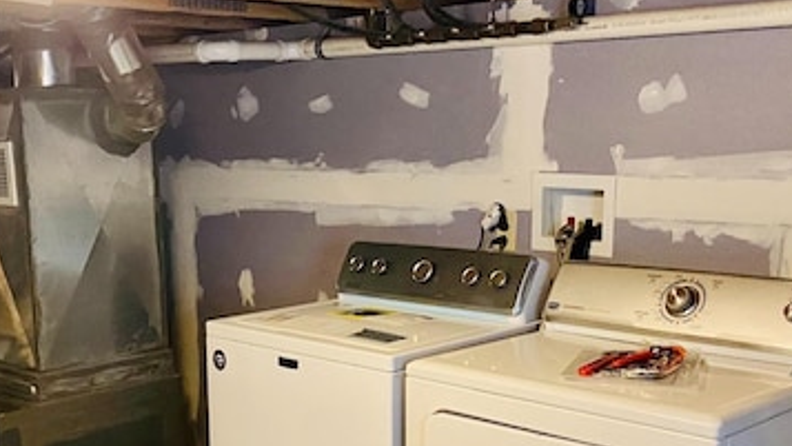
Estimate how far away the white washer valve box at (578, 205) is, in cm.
301.8
